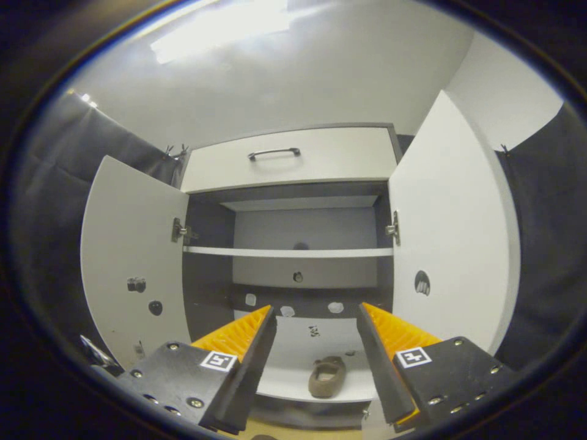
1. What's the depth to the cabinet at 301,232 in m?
0.632 m
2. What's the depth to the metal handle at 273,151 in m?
0.399 m
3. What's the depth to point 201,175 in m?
0.456 m
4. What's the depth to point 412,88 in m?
0.920 m
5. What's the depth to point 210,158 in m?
0.465 m
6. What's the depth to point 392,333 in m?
0.089 m
